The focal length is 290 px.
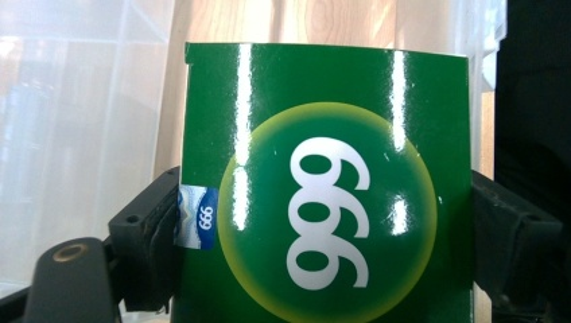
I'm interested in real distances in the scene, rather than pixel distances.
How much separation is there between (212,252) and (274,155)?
29mm

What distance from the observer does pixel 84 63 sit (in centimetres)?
23.8

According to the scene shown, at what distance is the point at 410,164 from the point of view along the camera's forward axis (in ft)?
0.240

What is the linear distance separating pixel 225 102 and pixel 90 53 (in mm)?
231

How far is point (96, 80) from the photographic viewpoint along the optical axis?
0.236 meters

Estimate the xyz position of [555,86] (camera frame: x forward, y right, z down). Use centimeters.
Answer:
(21.8, 20.3, -5.6)

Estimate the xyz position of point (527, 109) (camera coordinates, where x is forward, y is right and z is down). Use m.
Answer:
(0.233, 0.194, -0.042)

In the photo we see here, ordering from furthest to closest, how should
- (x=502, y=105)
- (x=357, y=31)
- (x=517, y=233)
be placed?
(x=502, y=105)
(x=357, y=31)
(x=517, y=233)

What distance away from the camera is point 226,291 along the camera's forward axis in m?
0.074

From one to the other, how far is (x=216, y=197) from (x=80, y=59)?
0.243 metres

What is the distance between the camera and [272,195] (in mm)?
73

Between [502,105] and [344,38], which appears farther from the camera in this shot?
[502,105]

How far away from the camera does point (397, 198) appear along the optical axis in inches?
2.87

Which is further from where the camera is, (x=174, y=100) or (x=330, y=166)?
(x=174, y=100)

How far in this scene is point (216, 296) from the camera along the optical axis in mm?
74

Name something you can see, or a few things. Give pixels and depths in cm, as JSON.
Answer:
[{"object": "carton", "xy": [323, 187], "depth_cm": 7.3}]

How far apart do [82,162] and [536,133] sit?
0.361 m

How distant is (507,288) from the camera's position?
0.066 meters
